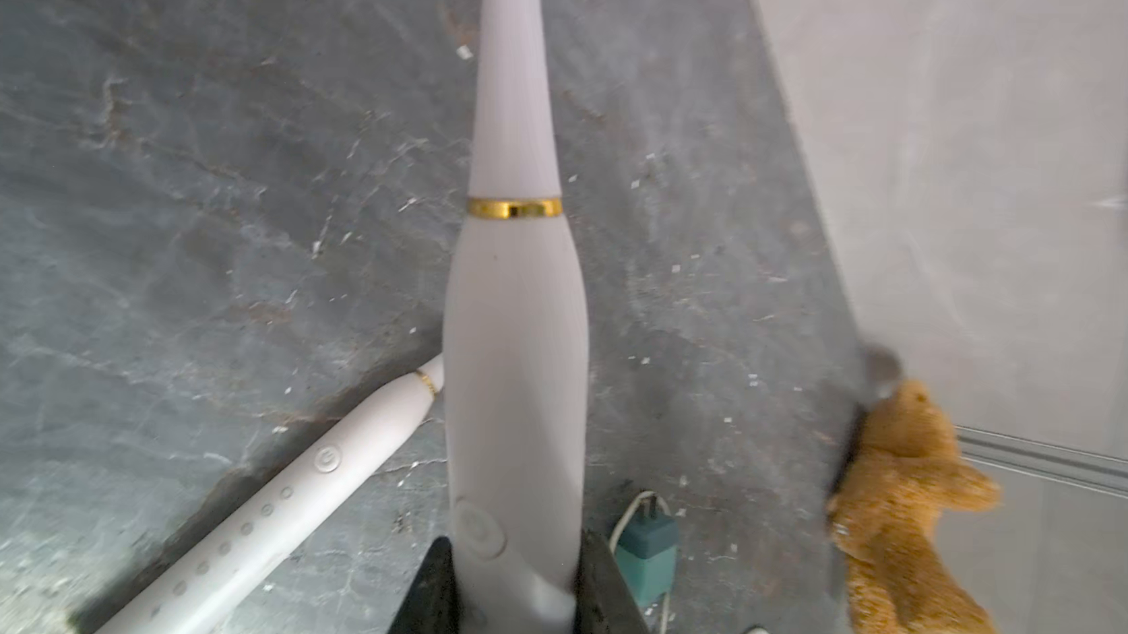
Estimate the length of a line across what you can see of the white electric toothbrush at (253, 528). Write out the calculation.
Actual size ≈ 2.3 cm
Edge pixels: (236, 511), (283, 559)
Apparent size = sqrt((283 - 236)^2 + (559 - 511)^2) = 67 px
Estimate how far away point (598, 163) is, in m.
0.279
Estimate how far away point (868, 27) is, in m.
0.375
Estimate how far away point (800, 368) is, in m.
0.492
